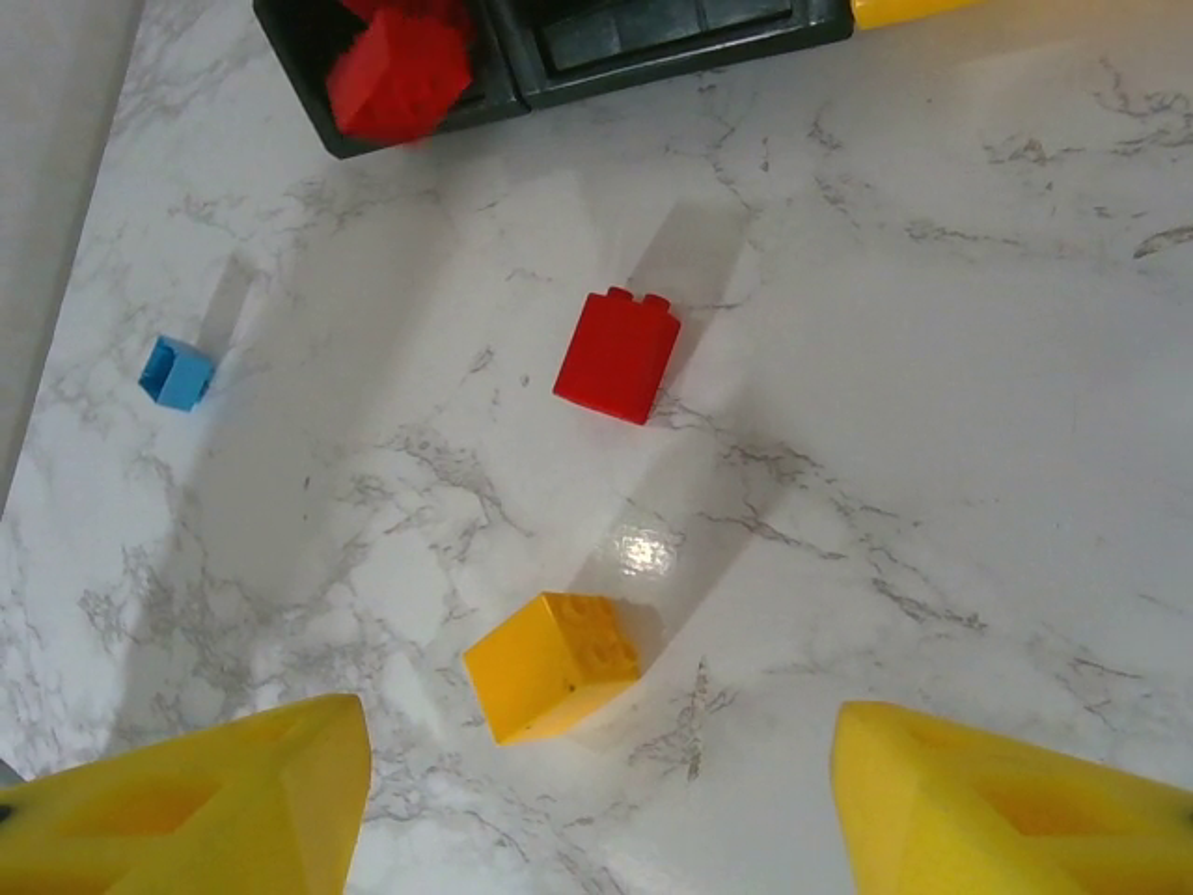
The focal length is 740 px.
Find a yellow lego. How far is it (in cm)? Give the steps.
Pixel: (556, 660)
Endpoints: (484, 710), (616, 619)
Size in pixels = √((616 - 484)² + (710 - 619)²) = 160 px
Physical size ≈ 5.0 cm
Distance = focal length × physical size / size in pixels = 740 × 5.0 / 160 = 23.1 cm
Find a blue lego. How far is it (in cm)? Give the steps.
Pixel: (176, 377)
Endpoints: (163, 406), (191, 345)
Size in pixels = √((191 - 163)² + (406 - 345)²) = 67 px
Physical size ≈ 3.7 cm
Distance = focal length × physical size / size in pixels = 740 × 3.7 / 67 = 40.9 cm
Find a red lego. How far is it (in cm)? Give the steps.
Pixel: (619, 353)
Endpoints: (597, 411), (637, 303)
Size in pixels = √((637 - 597)² + (411 - 303)²) = 115 px
Physical size ≈ 3.9 cm
Distance = focal length × physical size / size in pixels = 740 × 3.9 / 115 = 25.1 cm
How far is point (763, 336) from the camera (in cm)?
23.5
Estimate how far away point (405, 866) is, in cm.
27.2
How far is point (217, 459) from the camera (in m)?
0.400
